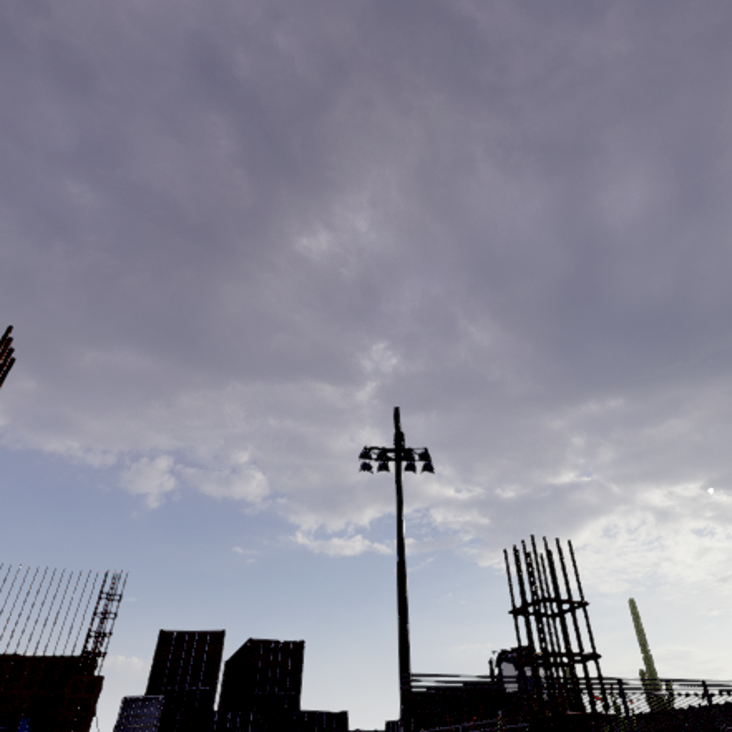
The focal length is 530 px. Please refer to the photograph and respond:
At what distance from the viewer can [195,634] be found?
2237cm

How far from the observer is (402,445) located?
1962 centimetres

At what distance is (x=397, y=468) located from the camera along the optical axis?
1946 centimetres

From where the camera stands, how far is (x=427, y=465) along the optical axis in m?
20.0

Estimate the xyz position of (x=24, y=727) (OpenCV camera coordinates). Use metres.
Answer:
(-7.37, 7.88, 13.13)

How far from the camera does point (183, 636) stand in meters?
22.3

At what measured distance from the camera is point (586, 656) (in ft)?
14.9

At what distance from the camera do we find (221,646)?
22340 millimetres

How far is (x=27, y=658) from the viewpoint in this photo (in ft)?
52.7

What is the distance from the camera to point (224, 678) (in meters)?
27.7

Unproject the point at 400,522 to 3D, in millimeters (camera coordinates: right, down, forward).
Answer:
(1296, 5230, 18372)
